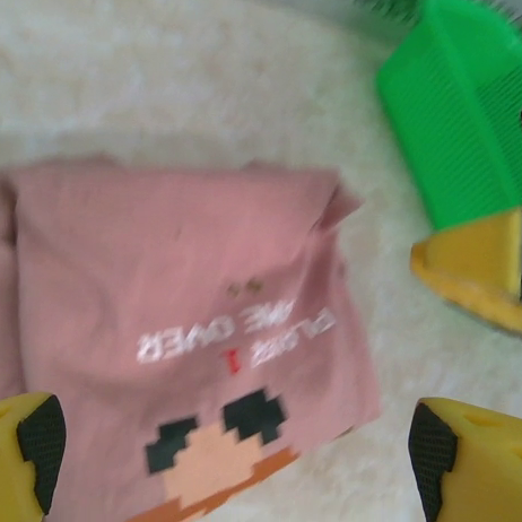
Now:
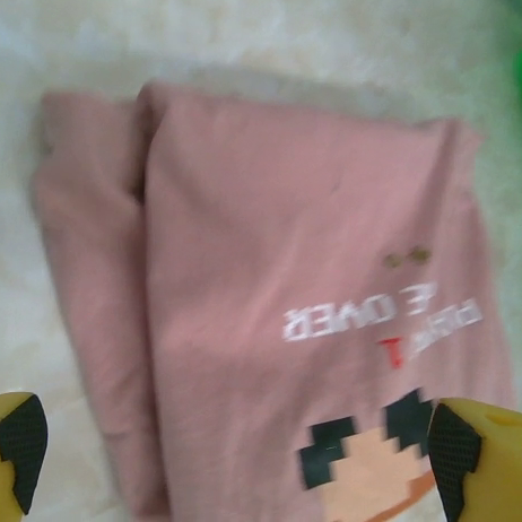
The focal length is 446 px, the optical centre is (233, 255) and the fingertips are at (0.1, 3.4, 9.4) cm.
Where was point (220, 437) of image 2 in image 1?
[75, 437]
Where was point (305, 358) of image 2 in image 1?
[157, 372]
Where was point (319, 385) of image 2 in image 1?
[167, 393]
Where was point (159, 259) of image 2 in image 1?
[26, 298]
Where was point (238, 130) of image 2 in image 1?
[85, 198]
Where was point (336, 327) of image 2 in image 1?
[184, 345]
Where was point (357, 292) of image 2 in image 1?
[205, 315]
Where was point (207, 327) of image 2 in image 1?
[69, 352]
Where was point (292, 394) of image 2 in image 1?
[142, 401]
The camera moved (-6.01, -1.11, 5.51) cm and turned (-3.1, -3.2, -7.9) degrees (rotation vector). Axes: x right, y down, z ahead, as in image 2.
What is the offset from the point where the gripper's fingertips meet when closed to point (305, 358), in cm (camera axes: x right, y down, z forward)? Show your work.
In image 1: (157, 372)
Lens distortion: small
Corrected for the turn = (157, 372) rotated by (3.1, 3.2, 7.9) degrees = (170, 336)
Parallax in x = 170 − 305 = -135 px
Pixels from centre = 170 − 233 = -63 px
Depth = (focal length × move right − pixels from centre × move ahead) ÷ parallax = (446 × (-6.01) − (-63) × 5.51) ÷ (-135) = (-2680.46 − (-347.13)) ÷ (-135) = -2333.33 ÷ (-135) = 17.3 cm
Right of the camera = (x − centre x) × depth ÷ focal length = (305 − 233) × 17.3 ÷ 446 = 2.8 cm
Down from the camera = (y − centre y) × depth ÷ focal length = (358 − 255) × 17.3 ÷ 446 = 4.0 cm
Offset = (right, down, depth) − fingertips = (2.8, 4.0, 17.3) − (0.1, 3.4, 9.4) = (2.7, 0.6, 7.9) cm
If I closed now, would that point be between the fingertips? no
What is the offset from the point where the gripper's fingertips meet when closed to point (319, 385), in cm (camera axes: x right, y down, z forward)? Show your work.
In image 1: (167, 393)
Lens distortion: small
Corrected for the turn = (167, 393) rotated by (3.1, 3.2, 7.9) degrees = (177, 358)
Parallax in x = 177 − 319 = -142 px
Pixels from centre = 177 − 233 = -56 px
Depth = (focal length × move right − pixels from centre × move ahead) ÷ parallax = (446 × (-6.01) − (-56) × 5.51) ÷ (-142) = (-2680.46 − (-308.56)) ÷ (-142) = -2371.9 ÷ (-142) = 16.7 cm
Right of the camera = (x − centre x) × depth ÷ focal length = (319 − 233) × 16.7 ÷ 446 = 3.2 cm
Down from the camera = (y − centre y) × depth ÷ focal length = (385 − 255) × 16.7 ÷ 446 = 4.9 cm
Offset = (right, down, depth) − fingertips = (3.2, 4.9, 16.7) − (0.1, 3.4, 9.4) = (3.1, 1.5, 7.3) cm
If I closed now, would that point be between the fingertips? no
